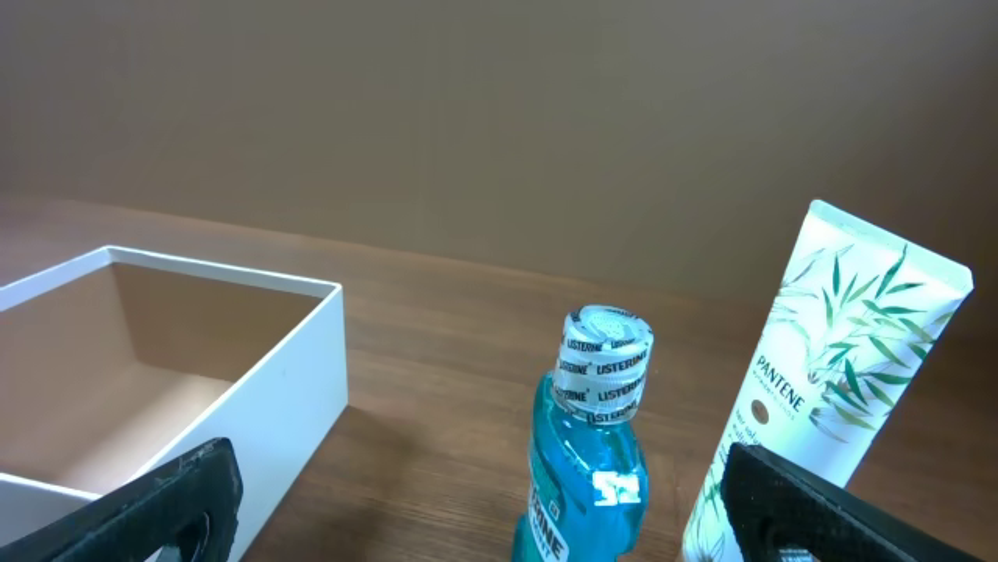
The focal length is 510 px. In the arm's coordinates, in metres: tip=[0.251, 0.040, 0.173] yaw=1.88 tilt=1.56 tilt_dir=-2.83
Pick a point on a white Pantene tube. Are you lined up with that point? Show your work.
White Pantene tube: pixel (870, 295)
Where the gripper would land if lowered straight down: below the image
Offset right in the image ≈ 0.133 m
Offset up in the image ≈ 0.090 m
Image right, in the arm's axes = (cos(yaw), sin(yaw)) = (cos(1.88), sin(1.88)) = (-0.304, 0.953)
Image up, in the arm's axes = (-sin(yaw), cos(yaw)) = (-0.953, -0.304)
Move = offset right · image right + offset up · image up = 0.133 · (-0.304, 0.953) + 0.090 · (-0.953, -0.304) = (-0.126, 0.099) m
Goal = tip + move = (0.251, 0.040) + (-0.126, 0.099) = (0.125, 0.139) m
Length of the move = √((-0.126)² + 0.099²) = 0.160 m
Lined up (within 0.02 m)? 0.160 ≥ 0.02, so no
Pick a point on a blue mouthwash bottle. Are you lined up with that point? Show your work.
Blue mouthwash bottle: pixel (580, 523)
Where the gripper would land if lowered straight down: below the image
Offset right in the image ≈ 0.037 m
Offset up in the image ≈ 0.053 m
Image right, in the arm's axes = (cos(yaw), sin(yaw)) = (cos(1.88), sin(1.88)) = (-0.304, 0.953)
Image up, in the arm's axes = (-sin(yaw), cos(yaw)) = (-0.953, -0.304)
Move = offset right · image right + offset up · image up = 0.037 · (-0.304, 0.953) + 0.053 · (-0.953, -0.304) = (-0.062, 0.019) m
Goal = tip + move = (0.251, 0.040) + (-0.062, 0.019) = (0.189, 0.059) m
Length of the move = √((-0.062)² + 0.019²) = 0.065 m
Lined up (within 0.02 m)? 0.065 ≥ 0.02, so no
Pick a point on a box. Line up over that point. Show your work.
Box: pixel (172, 352)
Where the gripper would land if lowered straight down: below the image
Offset right in the image ≈ -0.238 m
Offset up in the image ≈ 0.253 m
Image right, in the arm's axes = (cos(yaw), sin(yaw)) = (cos(1.88), sin(1.88)) = (-0.304, 0.953)
Image up, in the arm's axes = (-sin(yaw), cos(yaw)) = (-0.953, -0.304)
Move = offset right · image right + offset up · image up = -0.238 · (-0.304, 0.953) + 0.253 · (-0.953, -0.304) = (-0.169, -0.304) m
Goal = tip + move = (0.251, 0.040) + (-0.169, -0.304) = (0.082, -0.264) m
Length of the move = √((-0.169)² + (-0.304)²) = 0.348 m
Lined up to begin with (within 0.02 m)? 0.348 ≥ 0.02, so no
